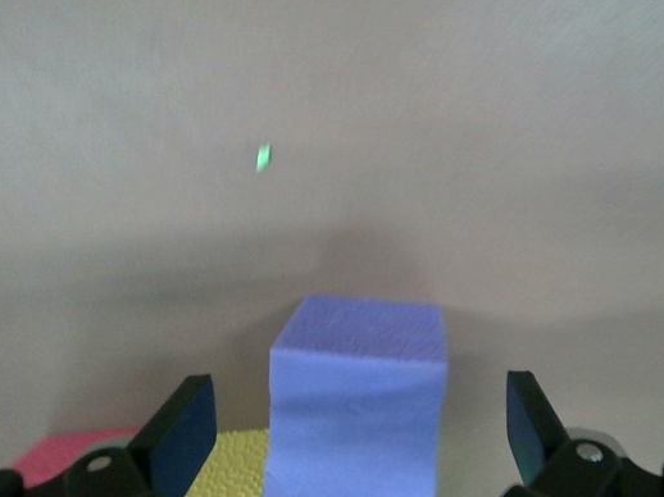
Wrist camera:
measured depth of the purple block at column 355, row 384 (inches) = 6.4
